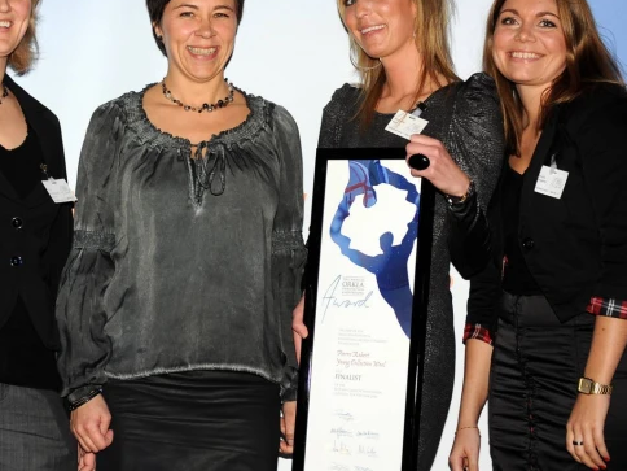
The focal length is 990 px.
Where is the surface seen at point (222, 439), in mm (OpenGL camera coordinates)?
(-259, -575, -2795)

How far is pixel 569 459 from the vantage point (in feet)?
8.79

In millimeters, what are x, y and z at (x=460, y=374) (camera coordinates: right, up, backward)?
(527, -497, -3589)

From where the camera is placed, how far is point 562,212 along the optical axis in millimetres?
2727

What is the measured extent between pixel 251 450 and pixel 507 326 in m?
0.81

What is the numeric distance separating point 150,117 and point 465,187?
967mm

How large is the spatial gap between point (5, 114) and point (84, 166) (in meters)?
0.29

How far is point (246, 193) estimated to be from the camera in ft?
9.44

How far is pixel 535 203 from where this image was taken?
2.77m

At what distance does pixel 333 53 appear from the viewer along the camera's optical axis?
3662 millimetres

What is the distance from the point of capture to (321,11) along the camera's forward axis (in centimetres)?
365

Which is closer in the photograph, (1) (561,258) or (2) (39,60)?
(1) (561,258)

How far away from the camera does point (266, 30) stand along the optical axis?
3.63 metres

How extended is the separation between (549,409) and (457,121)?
855 millimetres

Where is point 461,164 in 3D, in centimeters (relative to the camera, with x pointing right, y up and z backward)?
(43, 21, -289)

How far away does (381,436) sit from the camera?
9.02ft

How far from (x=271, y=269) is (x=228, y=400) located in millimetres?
409

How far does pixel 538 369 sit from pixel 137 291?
114cm

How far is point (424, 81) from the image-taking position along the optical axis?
3015 mm

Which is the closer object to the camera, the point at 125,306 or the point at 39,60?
the point at 125,306
